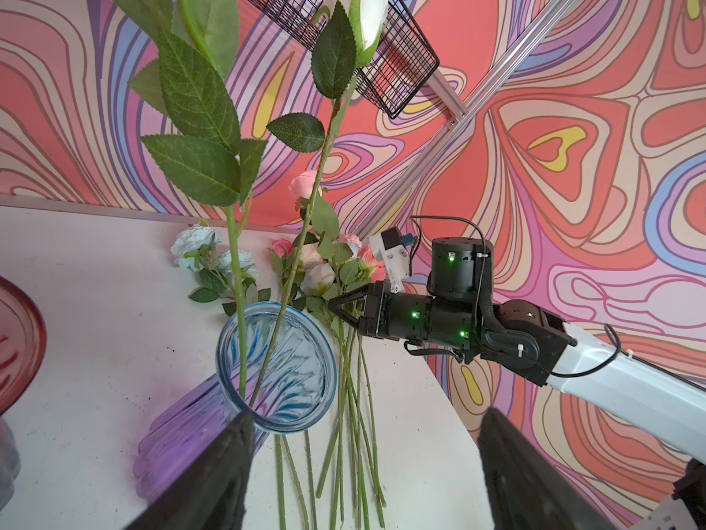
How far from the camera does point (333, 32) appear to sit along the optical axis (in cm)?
21.3

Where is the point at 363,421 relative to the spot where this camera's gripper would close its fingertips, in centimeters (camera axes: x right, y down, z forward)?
(1.6, 20.8, 43.1)

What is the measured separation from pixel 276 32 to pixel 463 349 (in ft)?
1.613

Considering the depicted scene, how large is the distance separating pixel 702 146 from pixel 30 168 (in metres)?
1.055

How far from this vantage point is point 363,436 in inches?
19.92

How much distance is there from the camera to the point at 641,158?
1.794ft

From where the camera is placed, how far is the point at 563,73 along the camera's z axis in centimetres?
63.1

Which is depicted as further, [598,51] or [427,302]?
[598,51]

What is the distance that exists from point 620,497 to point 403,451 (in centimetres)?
45.6

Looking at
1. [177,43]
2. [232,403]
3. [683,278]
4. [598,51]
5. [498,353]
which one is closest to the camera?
[177,43]

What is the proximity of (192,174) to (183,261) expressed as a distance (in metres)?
0.365

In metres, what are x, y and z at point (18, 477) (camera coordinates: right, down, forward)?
(-0.287, 0.170, 0.270)

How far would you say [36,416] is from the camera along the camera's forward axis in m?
0.297

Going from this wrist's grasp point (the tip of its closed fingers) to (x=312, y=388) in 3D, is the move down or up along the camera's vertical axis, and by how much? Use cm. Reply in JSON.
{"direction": "down", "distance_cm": 4.9}

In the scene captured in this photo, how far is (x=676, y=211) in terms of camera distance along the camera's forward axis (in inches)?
20.36

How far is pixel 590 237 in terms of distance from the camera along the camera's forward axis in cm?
59.9

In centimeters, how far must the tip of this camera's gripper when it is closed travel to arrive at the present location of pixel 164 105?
17.1

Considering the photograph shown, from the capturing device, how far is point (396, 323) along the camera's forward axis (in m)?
0.375

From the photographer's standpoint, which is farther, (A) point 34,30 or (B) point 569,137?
(B) point 569,137

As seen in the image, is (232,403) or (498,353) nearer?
(232,403)

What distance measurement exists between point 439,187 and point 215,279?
2.005 ft

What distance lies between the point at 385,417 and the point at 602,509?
49.0 centimetres

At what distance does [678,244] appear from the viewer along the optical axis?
0.516 metres

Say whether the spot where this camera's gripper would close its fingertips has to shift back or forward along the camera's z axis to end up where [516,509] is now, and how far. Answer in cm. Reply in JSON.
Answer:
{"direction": "back", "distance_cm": 1.9}

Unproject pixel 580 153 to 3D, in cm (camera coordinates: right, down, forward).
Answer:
(48.8, -22.2, 60.9)

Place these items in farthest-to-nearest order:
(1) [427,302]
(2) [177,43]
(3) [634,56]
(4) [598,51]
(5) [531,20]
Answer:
(5) [531,20] > (4) [598,51] > (3) [634,56] > (1) [427,302] > (2) [177,43]

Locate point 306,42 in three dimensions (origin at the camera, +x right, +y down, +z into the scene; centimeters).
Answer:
(-7.3, -32.4, 45.9)
